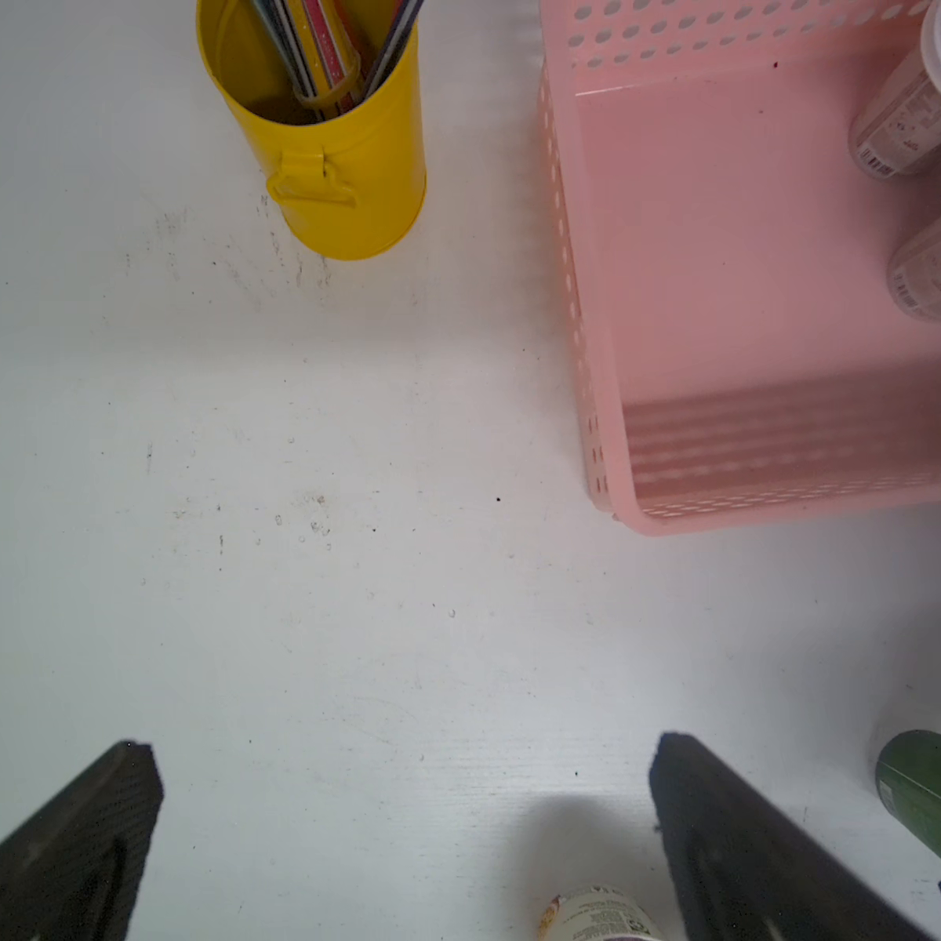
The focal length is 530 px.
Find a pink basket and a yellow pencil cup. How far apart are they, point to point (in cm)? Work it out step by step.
Pink basket: at (773, 400), depth ≈ 29.6 cm
Yellow pencil cup: at (345, 168), depth ≈ 23.1 cm
Gap in the image plane ≈ 24.9 cm
Depth gap = 29.6 - 23.1 = 6.5 cm
Distance = √(gap in the image plane² + depth gap²) = √(24.9² + 6.5²) = 25.7 cm
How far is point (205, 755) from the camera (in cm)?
30.4
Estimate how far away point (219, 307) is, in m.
0.32
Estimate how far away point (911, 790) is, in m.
0.26
